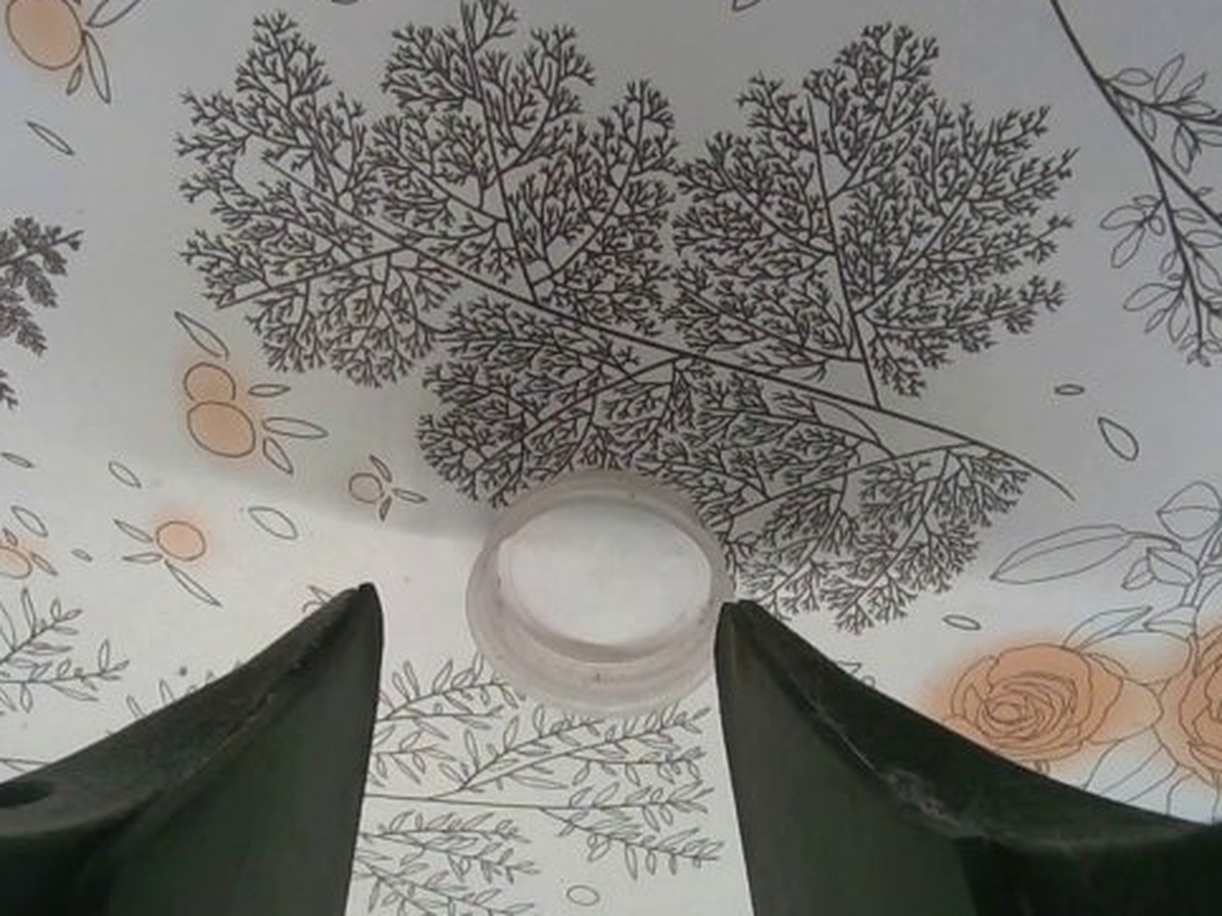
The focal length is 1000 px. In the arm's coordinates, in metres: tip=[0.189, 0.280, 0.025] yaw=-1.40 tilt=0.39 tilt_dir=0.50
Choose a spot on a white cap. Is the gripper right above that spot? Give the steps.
White cap: at (598, 588)
Where the gripper would land: (561, 557)
Error right in the picture ≈ 0.006 m
Error up in the picture ≈ -0.006 m
Picture right, in the arm's axes = (cos(yaw), sin(yaw)) = (cos(-1.40), sin(-1.40)) = (0.170, -0.985)
Picture up, in the arm's axes = (-sin(yaw), cos(yaw)) = (0.985, 0.170)
Move = error right × picture right + error up × picture up = 0.006 × (0.170, -0.985) + (-0.006) × (0.985, 0.170) = (-0.005, -0.007) m
Target = tip + move = (0.189, 0.280) + (-0.005, -0.007) = (0.184, 0.273) m
Length of the move = √((-0.005)² + (-0.007)²) = 0.009 m
Lined up (within 0.02 m)? 0.009 < 0.02, so yes
